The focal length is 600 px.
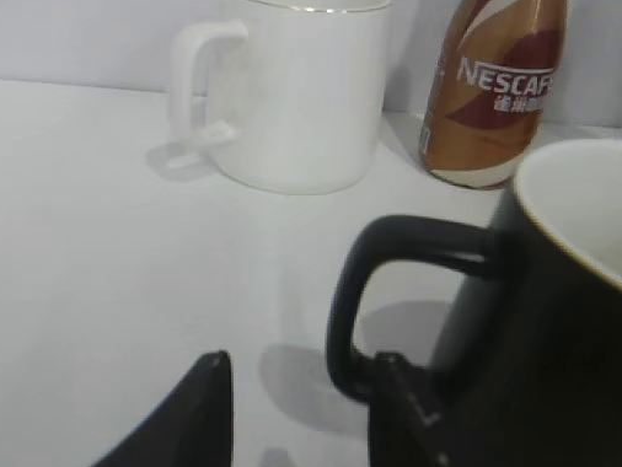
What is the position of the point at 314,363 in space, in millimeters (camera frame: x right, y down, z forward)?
(1, 42, 195)

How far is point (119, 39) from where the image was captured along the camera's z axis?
0.37 m

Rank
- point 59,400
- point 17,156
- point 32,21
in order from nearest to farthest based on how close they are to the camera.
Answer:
point 59,400 < point 17,156 < point 32,21

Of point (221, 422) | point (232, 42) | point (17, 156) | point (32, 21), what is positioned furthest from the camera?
point (32, 21)

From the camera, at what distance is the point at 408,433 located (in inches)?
3.49

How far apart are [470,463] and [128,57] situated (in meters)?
0.35

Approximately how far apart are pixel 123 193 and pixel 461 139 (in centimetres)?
16.7

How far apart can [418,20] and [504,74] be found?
0.11 m

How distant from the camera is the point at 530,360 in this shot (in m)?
0.12

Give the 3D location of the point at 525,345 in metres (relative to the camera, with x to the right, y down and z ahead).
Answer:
(0.042, 0.022, 0.120)

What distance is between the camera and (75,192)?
26.8cm

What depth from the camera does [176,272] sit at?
22.7 centimetres

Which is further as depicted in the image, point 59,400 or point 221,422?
point 59,400

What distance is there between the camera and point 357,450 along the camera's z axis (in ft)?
0.55

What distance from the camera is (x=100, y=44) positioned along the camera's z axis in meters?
0.37

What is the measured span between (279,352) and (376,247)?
0.245 feet

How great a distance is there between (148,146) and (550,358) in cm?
24.8

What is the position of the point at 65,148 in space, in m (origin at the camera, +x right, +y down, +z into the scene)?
(-0.124, -0.043, 0.303)

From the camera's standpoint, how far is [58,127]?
322 mm

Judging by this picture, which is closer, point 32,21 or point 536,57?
point 536,57

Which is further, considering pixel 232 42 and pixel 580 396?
pixel 232 42

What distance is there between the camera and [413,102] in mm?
409
